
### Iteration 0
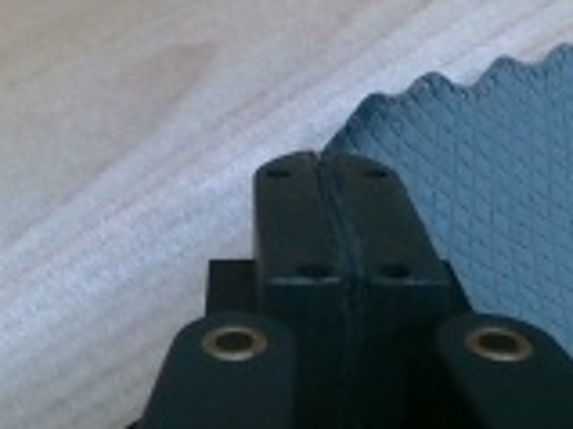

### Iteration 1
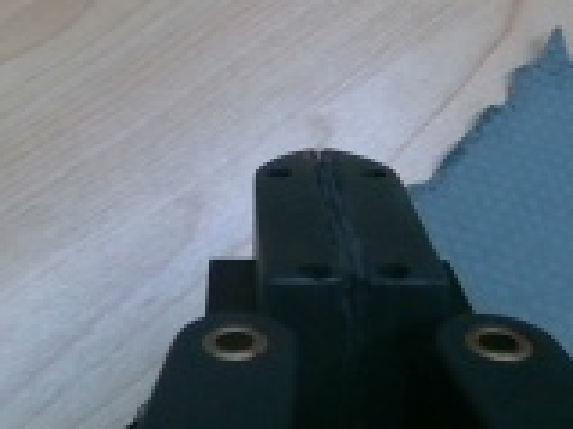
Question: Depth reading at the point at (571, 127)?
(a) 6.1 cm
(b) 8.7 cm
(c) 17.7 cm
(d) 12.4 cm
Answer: (c) 17.7 cm

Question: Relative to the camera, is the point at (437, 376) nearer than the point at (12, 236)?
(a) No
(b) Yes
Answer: (b) Yes

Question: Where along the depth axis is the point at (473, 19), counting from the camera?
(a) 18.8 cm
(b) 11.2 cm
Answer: (a) 18.8 cm


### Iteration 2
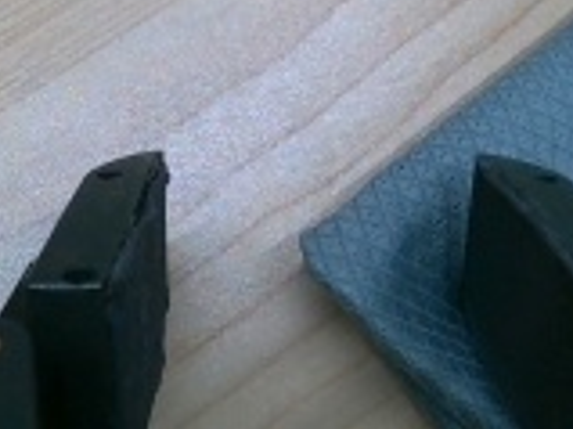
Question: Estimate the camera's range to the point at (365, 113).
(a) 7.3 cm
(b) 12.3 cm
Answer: (b) 12.3 cm

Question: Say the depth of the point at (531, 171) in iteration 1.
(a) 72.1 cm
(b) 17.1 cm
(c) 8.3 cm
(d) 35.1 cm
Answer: (b) 17.1 cm

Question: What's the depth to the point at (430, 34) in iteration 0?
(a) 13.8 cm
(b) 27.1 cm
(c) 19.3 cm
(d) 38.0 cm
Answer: (a) 13.8 cm

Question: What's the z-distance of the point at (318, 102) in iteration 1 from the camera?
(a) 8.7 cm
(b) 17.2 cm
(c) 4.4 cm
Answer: (b) 17.2 cm

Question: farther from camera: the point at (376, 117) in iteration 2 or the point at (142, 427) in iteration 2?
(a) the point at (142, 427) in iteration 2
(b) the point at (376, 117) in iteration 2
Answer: (b) the point at (376, 117) in iteration 2

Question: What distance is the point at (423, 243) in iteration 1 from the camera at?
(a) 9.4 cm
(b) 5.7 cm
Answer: (a) 9.4 cm

